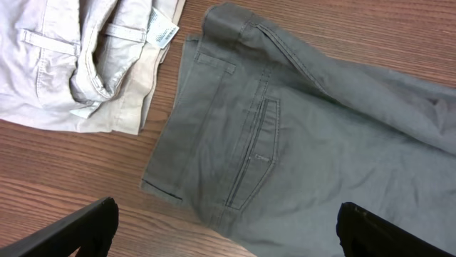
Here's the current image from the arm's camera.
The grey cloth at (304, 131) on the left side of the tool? No.
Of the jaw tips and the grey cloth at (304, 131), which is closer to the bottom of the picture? The jaw tips are closer to the bottom edge than the grey cloth at (304, 131).
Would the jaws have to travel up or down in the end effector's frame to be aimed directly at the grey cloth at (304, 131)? Move the gripper down.
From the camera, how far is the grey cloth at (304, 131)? The depth is 27.9 cm.
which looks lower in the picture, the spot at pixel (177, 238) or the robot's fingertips The spot at pixel (177, 238) is lower in the picture.
